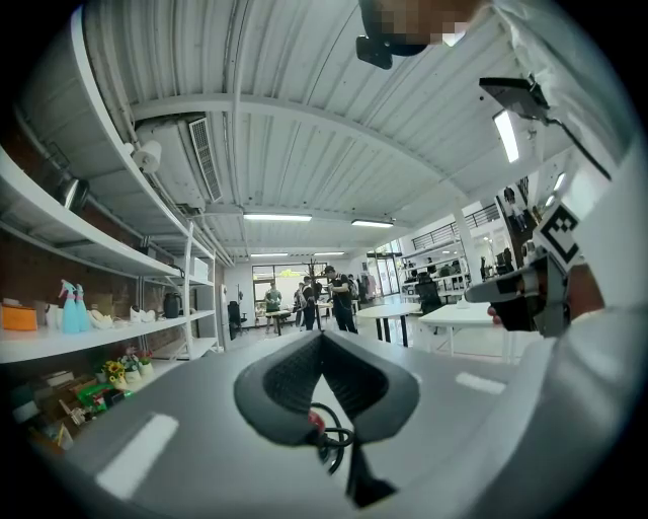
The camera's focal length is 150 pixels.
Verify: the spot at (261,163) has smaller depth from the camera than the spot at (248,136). nope
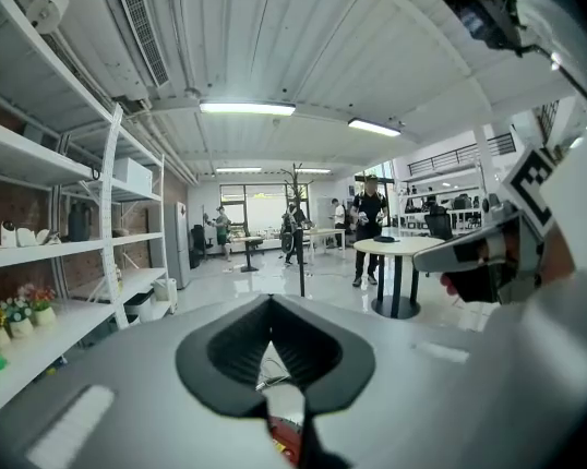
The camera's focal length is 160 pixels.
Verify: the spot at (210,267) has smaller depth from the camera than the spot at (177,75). nope
